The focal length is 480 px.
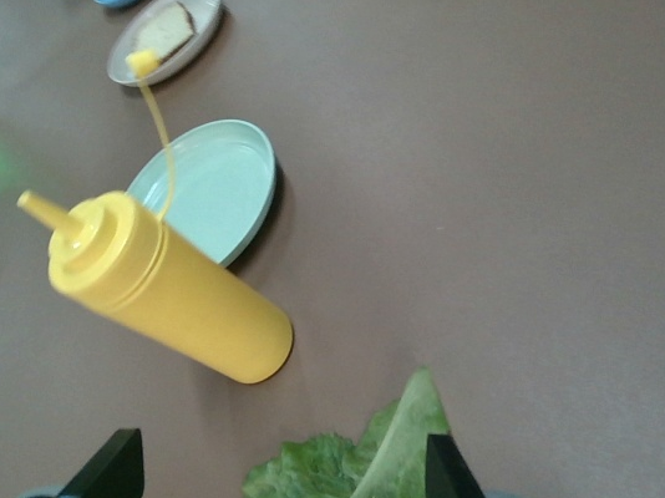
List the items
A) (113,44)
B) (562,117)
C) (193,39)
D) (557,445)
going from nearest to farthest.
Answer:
(557,445) → (562,117) → (193,39) → (113,44)

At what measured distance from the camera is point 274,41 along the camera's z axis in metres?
0.588

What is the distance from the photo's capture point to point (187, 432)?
0.361 metres

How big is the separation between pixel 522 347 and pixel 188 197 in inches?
13.91

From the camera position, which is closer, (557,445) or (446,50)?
(557,445)

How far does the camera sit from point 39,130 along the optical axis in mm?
781

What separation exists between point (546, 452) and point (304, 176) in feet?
0.966

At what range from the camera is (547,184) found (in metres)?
0.334

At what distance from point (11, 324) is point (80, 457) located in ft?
0.759

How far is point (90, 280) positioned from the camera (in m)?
0.233

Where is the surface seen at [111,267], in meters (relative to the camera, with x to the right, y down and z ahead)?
(-0.109, 0.009, 0.233)

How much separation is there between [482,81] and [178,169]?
31.8 centimetres

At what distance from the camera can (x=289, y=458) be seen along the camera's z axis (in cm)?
29.8

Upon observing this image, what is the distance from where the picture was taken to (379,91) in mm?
458

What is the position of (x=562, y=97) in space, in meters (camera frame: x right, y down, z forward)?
(0.170, -0.112, 0.365)

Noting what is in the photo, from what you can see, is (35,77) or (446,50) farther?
(35,77)

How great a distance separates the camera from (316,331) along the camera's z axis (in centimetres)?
35.5

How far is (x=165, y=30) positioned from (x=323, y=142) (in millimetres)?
405

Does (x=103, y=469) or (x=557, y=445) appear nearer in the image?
(x=103, y=469)

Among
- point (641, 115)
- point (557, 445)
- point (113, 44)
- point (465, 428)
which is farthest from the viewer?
point (113, 44)

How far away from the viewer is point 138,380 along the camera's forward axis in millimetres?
410

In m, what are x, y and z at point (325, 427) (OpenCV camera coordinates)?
(-0.005, 0.119, 0.316)

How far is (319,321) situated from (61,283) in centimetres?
17.9
